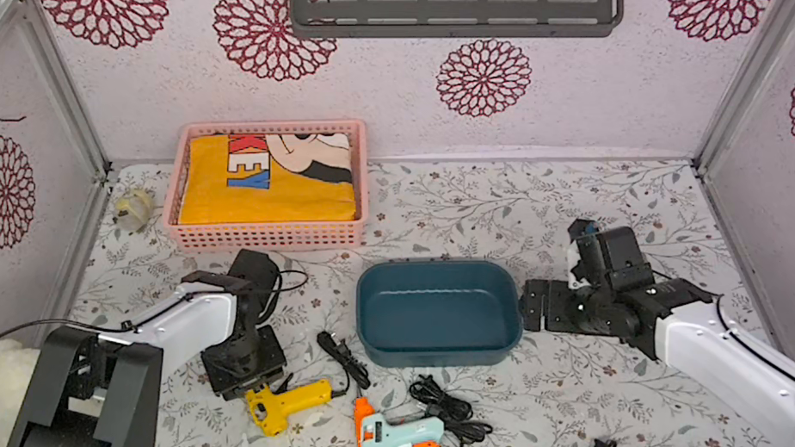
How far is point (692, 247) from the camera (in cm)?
111.3
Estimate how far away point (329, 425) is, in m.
0.915
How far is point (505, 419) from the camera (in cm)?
91.7
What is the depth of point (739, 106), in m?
1.155
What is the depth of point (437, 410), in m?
0.886
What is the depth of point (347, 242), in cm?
109.1
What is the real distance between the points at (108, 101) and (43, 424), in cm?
81.1
